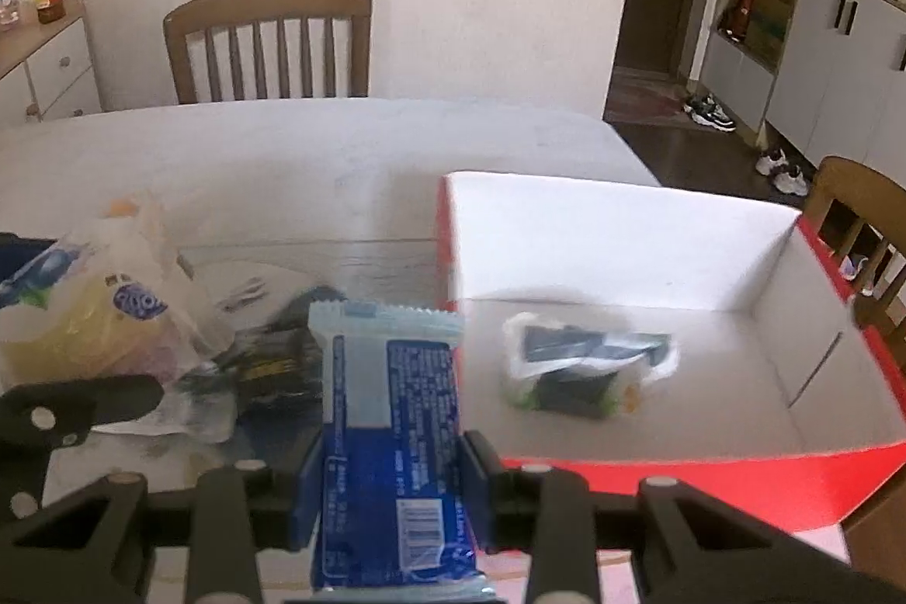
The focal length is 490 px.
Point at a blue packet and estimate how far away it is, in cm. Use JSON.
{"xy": [393, 517], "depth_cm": 11.4}
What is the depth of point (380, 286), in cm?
37.9
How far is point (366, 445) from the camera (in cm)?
12.5
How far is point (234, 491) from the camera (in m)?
0.086
